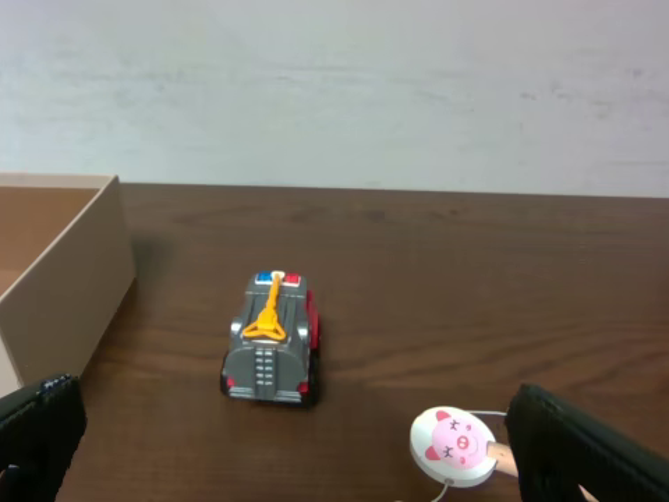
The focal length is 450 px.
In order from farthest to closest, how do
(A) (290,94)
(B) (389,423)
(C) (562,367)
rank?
(A) (290,94)
(C) (562,367)
(B) (389,423)

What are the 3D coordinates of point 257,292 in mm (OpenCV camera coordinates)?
(-51, 27, 295)

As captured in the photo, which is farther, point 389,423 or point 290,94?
point 290,94

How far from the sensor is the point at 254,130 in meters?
0.578

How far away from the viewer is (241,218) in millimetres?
536

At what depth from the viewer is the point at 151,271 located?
0.427m

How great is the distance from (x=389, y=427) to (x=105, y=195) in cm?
27.5

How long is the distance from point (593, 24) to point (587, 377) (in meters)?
0.421

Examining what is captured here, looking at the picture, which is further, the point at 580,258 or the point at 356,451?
the point at 580,258

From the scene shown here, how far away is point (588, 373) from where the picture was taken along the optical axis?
1.154 ft

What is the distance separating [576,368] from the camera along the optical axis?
0.355 meters

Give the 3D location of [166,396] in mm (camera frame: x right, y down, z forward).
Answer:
(-115, 100, 299)

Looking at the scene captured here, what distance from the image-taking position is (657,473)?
0.066 meters

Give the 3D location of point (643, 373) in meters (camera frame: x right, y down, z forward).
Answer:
(0.228, 0.091, 0.357)

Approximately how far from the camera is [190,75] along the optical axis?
0.534 meters

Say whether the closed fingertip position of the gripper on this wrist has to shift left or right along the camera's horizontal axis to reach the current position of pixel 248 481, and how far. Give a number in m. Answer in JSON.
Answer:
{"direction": "left", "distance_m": 0.040}

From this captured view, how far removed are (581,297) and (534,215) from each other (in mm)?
174

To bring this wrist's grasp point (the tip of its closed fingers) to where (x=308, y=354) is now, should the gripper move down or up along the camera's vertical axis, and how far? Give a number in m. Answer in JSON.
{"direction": "down", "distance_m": 0.032}

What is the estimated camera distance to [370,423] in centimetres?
29.6

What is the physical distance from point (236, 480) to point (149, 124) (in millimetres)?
461

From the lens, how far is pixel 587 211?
60.8cm

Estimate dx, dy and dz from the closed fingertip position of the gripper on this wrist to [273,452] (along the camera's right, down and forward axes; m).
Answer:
(-0.028, 0.087, 0.176)

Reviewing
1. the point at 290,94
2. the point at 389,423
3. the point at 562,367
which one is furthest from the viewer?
the point at 290,94

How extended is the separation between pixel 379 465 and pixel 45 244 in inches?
13.60

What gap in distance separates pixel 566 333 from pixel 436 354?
118 millimetres

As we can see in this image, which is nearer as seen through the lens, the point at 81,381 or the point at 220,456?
the point at 220,456

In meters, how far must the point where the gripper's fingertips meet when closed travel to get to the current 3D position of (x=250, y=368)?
0.196
